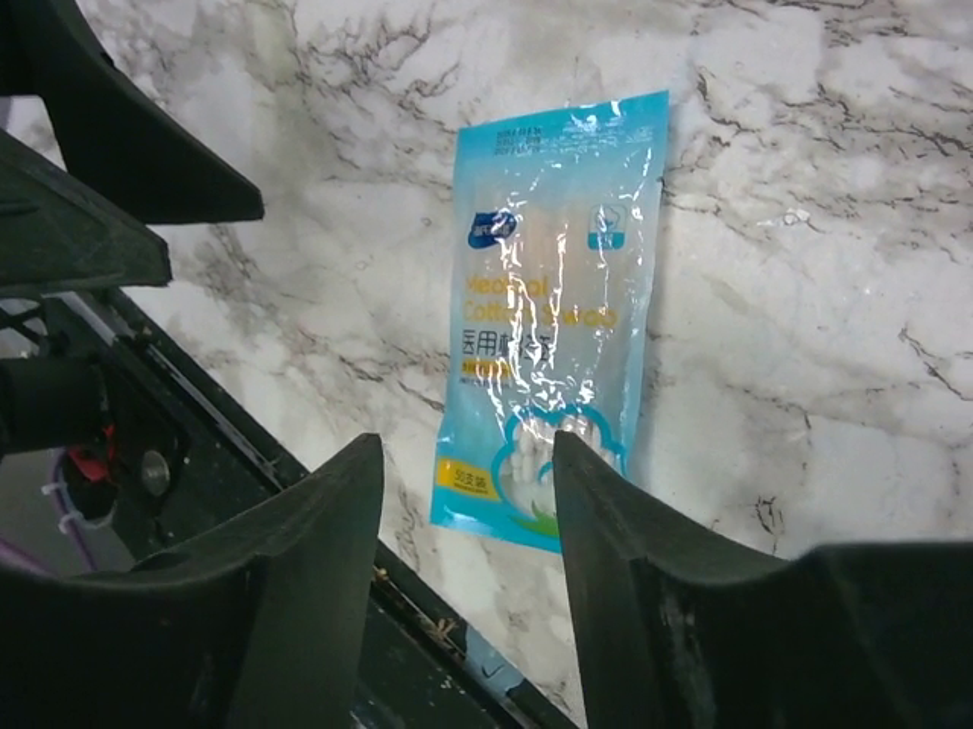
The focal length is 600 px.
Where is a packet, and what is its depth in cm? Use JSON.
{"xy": [555, 189], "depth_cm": 23.8}
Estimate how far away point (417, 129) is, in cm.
27.6
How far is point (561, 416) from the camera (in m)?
0.231
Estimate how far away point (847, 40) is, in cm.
18.8
